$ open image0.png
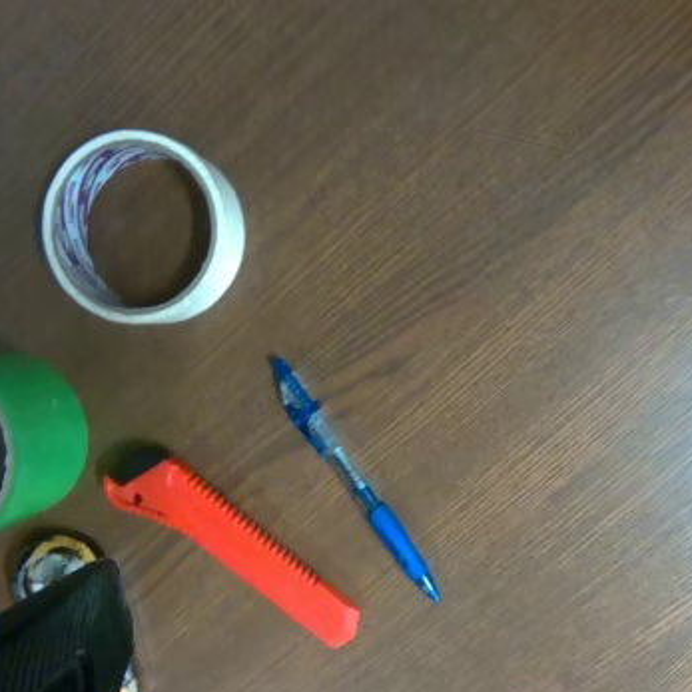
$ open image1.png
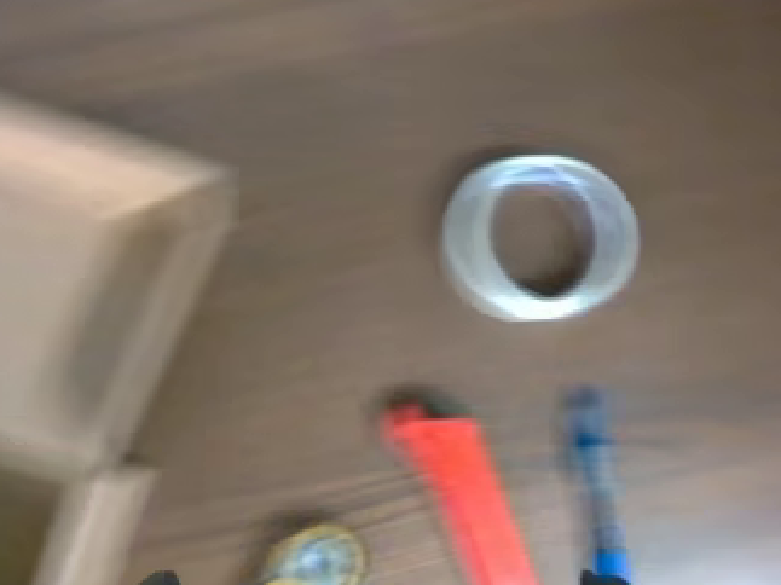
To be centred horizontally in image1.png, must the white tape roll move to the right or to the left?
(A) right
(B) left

B

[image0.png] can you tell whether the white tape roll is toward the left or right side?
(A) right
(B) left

B

